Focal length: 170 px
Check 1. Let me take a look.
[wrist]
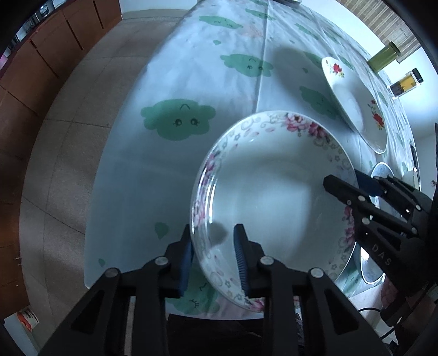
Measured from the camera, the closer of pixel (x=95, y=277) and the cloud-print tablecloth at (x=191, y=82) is pixel (x=95, y=277).
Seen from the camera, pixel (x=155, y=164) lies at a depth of 0.133 metres.
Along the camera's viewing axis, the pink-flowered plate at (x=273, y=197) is 0.141 metres out.
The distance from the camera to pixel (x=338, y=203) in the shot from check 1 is 0.143 metres.
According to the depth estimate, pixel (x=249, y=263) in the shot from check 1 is 0.076 metres from the camera.
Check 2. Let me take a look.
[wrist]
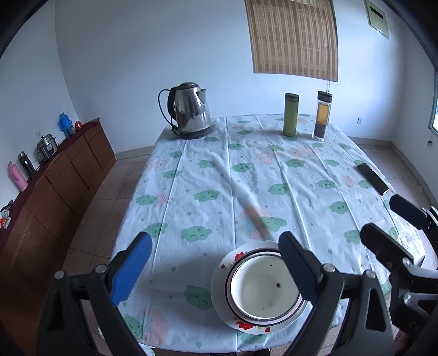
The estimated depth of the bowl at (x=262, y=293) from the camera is 0.230 metres.
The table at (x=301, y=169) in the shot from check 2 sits 0.491 metres from the camera.
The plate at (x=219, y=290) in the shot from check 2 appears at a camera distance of 0.242 metres.
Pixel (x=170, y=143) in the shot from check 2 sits 0.718 metres from the camera.
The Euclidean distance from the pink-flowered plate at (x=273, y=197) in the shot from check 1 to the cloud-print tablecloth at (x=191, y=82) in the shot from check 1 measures 0.140 metres.
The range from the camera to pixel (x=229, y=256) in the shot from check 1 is 0.126 metres.
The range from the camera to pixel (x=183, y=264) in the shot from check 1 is 0.076 metres.
